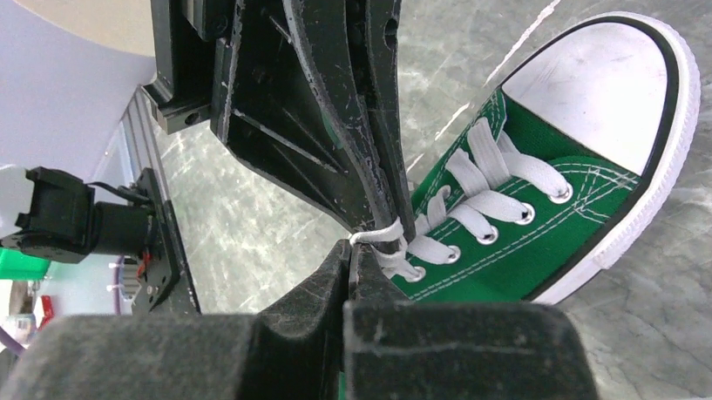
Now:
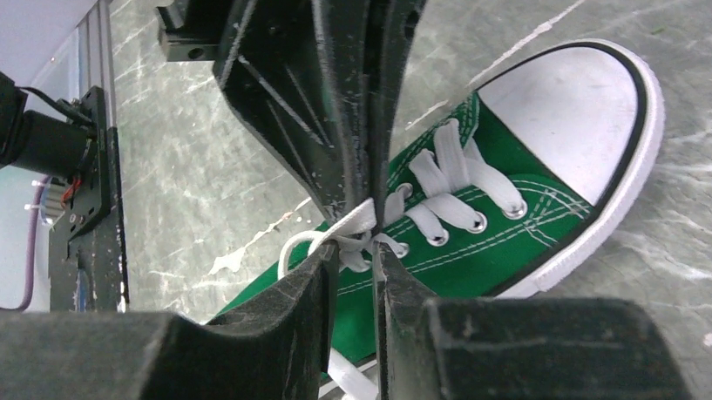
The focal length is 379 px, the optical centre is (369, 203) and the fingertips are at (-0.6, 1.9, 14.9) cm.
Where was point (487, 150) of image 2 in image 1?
[521, 141]
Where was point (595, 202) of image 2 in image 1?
[642, 171]
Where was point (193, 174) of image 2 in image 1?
[247, 227]
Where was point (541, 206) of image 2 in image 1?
[587, 186]
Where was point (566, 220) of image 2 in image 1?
[615, 194]
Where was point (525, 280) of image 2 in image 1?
[584, 260]
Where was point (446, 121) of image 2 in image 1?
[476, 122]
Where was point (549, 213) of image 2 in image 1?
[596, 190]
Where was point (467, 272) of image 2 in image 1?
[523, 263]
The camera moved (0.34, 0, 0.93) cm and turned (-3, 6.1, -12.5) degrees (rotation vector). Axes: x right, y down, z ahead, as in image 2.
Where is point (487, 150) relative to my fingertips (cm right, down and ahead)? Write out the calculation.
Match in image 1: (521, 141)
Lens distortion: small
With the camera's turn undone = (521, 141) rotated by (3, -6.1, 12.5) degrees = (489, 152)
Parallax in x = 489 - 487 = 2 px, too small to triangulate
Estimated depth ≈ 16.0 cm
Right of the camera = (x - centre x) × depth / focal length = (487 - 369) × 16.0 / 379 = 5.0 cm
Down from the camera = (y - centre y) × depth / focal length = (150 - 203) × 16.0 / 379 = -2.2 cm
Offset = (right, down, depth) - fingertips = (5.0, -2.2, 16.0) - (-0.6, 1.9, 14.9) = (5.6, -4.1, 1.1) cm
If I closed now, would that point be between the fingertips? no
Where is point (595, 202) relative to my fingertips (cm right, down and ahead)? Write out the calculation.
Match in image 1: (642, 171)
Lens distortion: small
With the camera's turn undone = (642, 171) rotated by (3, -6.1, 12.5) degrees = (588, 206)
Parallax in x = 588 - 595 = -7 px, too small to triangulate
Estimated depth ≈ 14.4 cm
Right of the camera = (x - centre x) × depth / focal length = (595 - 369) × 14.4 / 379 = 8.6 cm
Down from the camera = (y - centre y) × depth / focal length = (202 - 203) × 14.4 / 379 = 0.0 cm
Offset = (right, down, depth) - fingertips = (8.6, 0.0, 14.4) - (-0.6, 1.9, 14.9) = (9.2, -1.9, -0.5) cm
If I closed now, would that point be between the fingertips? no
